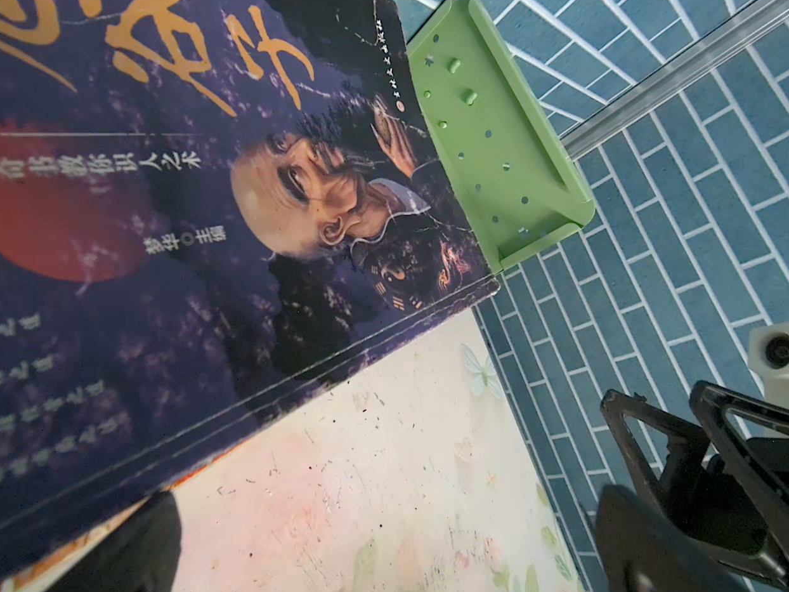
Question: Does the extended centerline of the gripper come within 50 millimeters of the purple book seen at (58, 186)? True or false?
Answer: false

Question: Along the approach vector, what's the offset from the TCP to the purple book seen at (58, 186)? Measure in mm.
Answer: 33 millimeters

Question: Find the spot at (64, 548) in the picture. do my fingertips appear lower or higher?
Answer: higher

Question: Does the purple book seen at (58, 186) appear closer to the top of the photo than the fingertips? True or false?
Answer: true

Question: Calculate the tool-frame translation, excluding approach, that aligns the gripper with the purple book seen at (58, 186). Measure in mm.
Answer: left by 78 millimeters, then up by 56 millimeters

